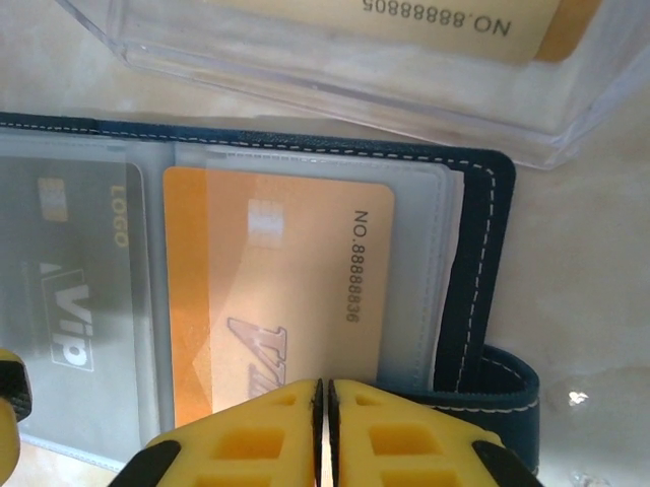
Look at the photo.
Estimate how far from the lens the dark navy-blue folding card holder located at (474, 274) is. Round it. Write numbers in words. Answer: eight centimetres
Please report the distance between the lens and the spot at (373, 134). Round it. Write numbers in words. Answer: nine centimetres
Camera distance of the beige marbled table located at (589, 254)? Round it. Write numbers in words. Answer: eight centimetres
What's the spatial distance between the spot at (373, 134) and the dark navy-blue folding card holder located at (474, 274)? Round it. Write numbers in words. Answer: four centimetres
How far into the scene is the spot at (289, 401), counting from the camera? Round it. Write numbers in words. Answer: eight centimetres
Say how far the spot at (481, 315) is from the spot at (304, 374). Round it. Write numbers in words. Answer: four centimetres
